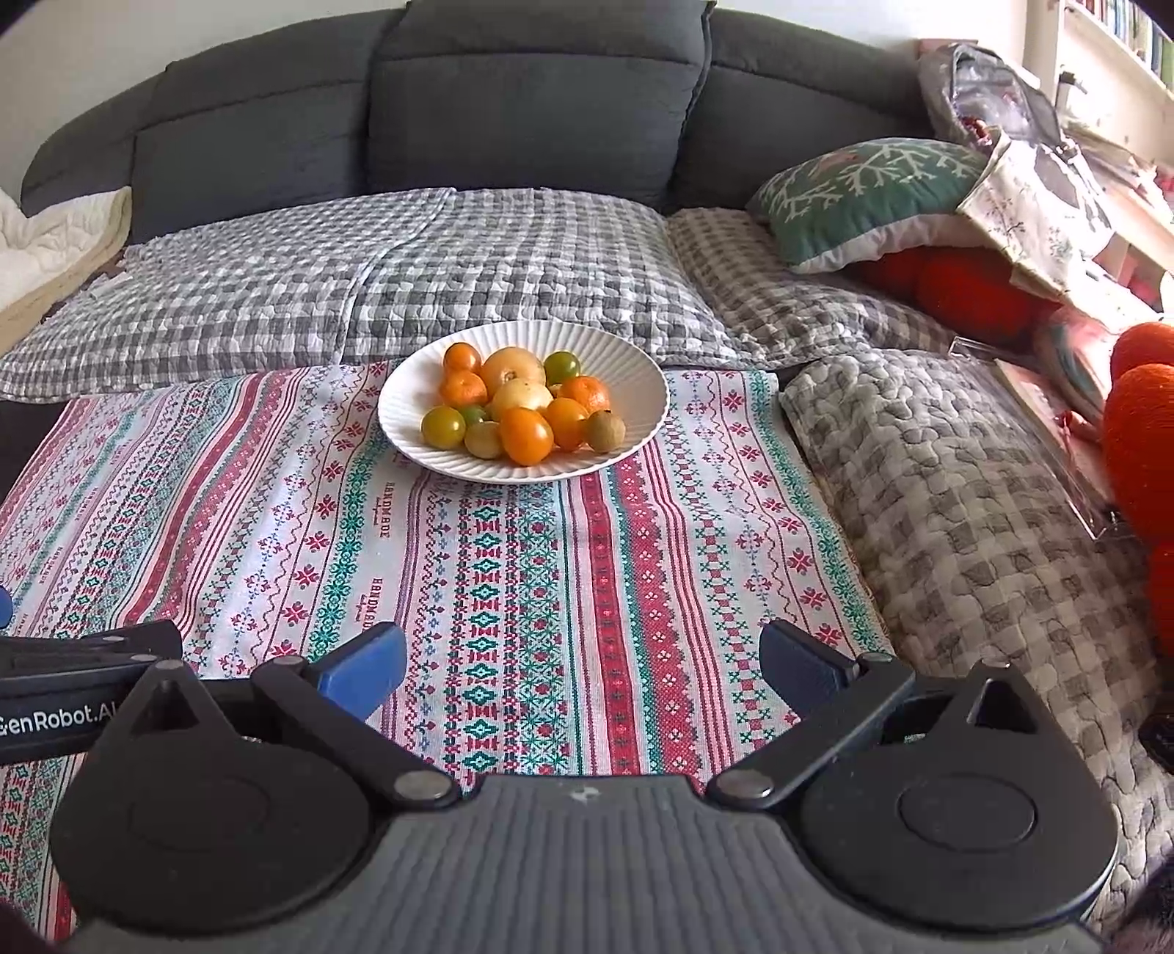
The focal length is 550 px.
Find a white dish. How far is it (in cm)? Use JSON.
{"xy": [637, 385], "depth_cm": 40.7}
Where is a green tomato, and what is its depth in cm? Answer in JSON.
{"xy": [442, 428], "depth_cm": 34.3}
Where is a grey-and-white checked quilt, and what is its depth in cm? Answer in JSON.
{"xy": [976, 558], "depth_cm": 26.4}
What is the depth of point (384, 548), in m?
0.33
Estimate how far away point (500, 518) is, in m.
0.33
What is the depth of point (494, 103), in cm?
72.5
